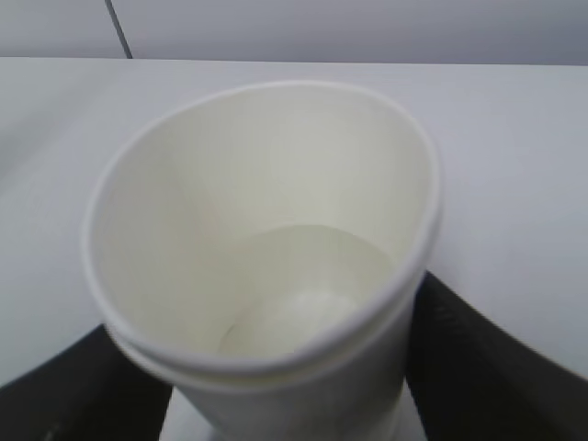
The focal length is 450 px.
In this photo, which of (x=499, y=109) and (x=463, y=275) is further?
(x=499, y=109)

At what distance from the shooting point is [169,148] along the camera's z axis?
0.11 metres

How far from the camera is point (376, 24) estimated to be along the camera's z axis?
33.7 centimetres

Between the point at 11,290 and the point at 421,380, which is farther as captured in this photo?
the point at 11,290

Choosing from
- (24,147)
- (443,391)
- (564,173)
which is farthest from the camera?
(24,147)

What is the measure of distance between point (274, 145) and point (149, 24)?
0.34 metres

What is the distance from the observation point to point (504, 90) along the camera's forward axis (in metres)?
0.26

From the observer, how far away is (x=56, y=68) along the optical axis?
1.395 ft

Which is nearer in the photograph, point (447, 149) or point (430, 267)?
point (430, 267)

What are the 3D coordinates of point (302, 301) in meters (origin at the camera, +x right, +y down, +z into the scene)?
(0.002, 0.034, 0.155)

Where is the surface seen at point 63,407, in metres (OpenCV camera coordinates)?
(-0.033, 0.029, 0.064)

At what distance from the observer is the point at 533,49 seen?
1.024ft

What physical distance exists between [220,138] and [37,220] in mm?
182

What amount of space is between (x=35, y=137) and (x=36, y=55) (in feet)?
0.67

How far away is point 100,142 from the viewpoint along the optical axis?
0.988ft

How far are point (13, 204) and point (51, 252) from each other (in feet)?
0.20

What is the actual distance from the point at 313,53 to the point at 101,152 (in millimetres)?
183

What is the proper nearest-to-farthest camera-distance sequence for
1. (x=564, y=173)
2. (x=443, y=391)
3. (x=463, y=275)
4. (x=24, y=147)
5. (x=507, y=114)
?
(x=443, y=391) < (x=463, y=275) < (x=564, y=173) < (x=507, y=114) < (x=24, y=147)

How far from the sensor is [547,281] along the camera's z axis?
0.16 m

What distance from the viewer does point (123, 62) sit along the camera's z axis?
40.4cm

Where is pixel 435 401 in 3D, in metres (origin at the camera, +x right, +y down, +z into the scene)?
(0.030, 0.043, 0.098)

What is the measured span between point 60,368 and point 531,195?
188 millimetres

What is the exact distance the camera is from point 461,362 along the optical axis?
0.09 m
